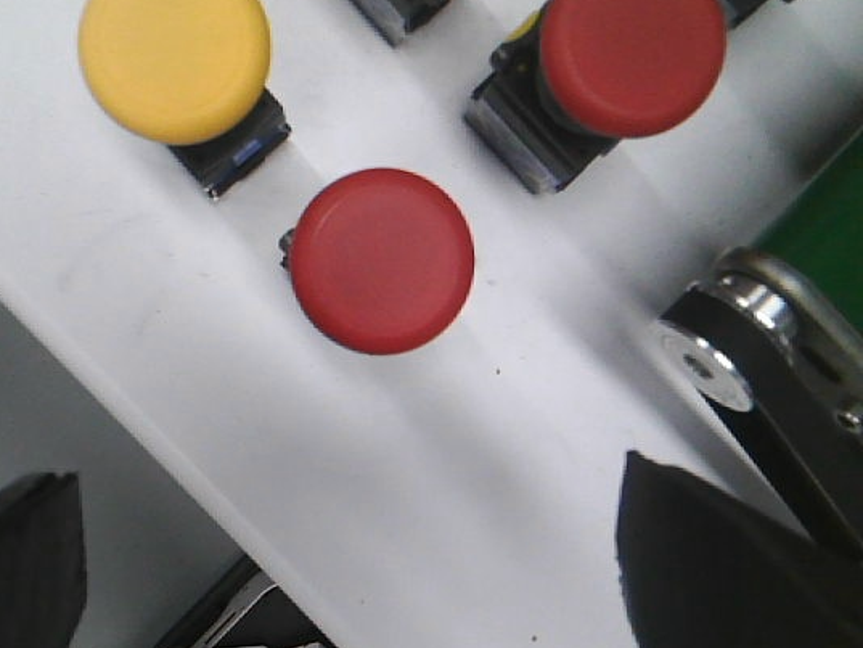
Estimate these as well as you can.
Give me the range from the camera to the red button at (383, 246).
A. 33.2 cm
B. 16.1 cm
B
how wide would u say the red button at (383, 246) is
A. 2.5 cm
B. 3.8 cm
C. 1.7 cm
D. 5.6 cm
B
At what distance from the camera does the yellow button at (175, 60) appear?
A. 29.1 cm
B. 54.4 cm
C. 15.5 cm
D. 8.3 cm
C
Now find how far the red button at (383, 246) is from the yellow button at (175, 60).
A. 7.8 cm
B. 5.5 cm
B
